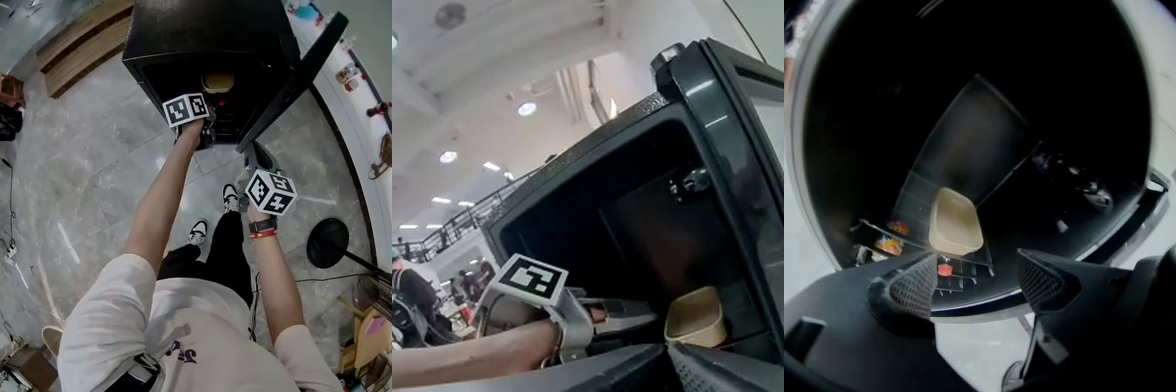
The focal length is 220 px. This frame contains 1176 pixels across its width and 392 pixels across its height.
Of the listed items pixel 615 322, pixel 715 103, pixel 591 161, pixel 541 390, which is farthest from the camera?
pixel 591 161

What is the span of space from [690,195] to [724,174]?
0.367 feet

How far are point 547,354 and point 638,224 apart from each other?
501 mm

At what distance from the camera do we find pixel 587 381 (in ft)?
0.20

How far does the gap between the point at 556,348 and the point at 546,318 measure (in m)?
0.04

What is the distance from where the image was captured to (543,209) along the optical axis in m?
0.42

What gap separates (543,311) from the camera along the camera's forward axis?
0.21 m

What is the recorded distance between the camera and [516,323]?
0.700 ft

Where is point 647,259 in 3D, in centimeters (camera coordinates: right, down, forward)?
(17.3, 19.2, 64.0)

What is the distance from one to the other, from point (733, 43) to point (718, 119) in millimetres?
1477

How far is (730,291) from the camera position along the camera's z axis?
495 millimetres

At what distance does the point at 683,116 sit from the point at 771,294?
0.23 metres

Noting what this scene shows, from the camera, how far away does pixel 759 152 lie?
15.1 centimetres

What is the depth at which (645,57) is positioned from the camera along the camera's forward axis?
2.10 meters

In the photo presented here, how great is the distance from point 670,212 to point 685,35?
1545mm

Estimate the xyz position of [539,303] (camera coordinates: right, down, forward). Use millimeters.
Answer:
(-49, 94, 195)

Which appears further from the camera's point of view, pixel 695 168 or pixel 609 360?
pixel 695 168

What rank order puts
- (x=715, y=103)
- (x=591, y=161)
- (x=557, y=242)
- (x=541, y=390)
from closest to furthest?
(x=541, y=390)
(x=715, y=103)
(x=591, y=161)
(x=557, y=242)

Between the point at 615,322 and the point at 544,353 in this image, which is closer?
the point at 544,353

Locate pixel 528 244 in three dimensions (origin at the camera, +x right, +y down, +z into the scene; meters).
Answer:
(-0.129, 0.101, 0.486)

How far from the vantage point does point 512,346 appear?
0.576ft

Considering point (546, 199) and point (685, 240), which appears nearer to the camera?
point (546, 199)

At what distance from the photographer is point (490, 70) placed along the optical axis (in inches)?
103.03
